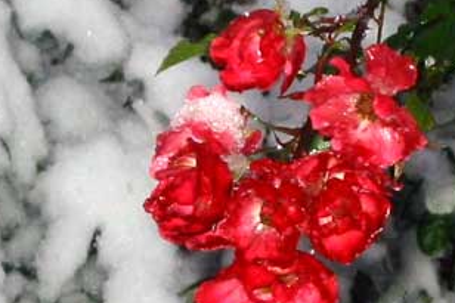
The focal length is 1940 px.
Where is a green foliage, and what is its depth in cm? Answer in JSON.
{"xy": [185, 52], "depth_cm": 93.7}
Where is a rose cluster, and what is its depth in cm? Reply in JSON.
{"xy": [284, 188], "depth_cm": 80.1}
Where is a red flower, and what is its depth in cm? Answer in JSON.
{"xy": [269, 302], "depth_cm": 83.2}
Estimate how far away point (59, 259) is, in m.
1.069
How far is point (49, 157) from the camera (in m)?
1.095
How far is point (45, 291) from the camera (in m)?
1.071
